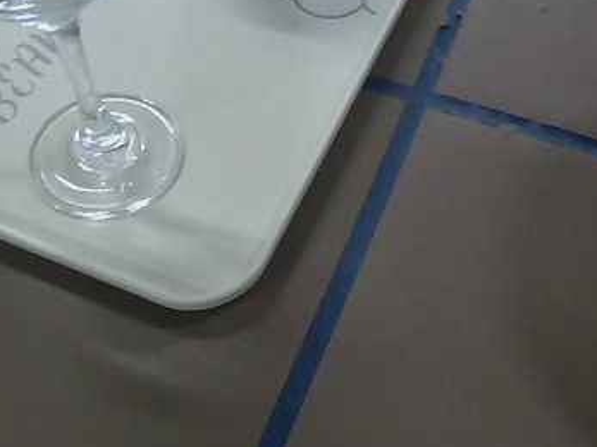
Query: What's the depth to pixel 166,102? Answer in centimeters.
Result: Around 39.3 centimeters.
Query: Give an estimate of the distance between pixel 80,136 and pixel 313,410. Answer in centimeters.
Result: Around 17.5 centimeters, point to point.
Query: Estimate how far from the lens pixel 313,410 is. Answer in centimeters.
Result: Its depth is about 31.3 centimeters.
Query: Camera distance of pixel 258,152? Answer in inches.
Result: It's 14.9 inches away.
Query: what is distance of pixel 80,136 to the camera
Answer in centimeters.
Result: About 38.4 centimeters from the camera.
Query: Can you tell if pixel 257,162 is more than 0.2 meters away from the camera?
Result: Yes.
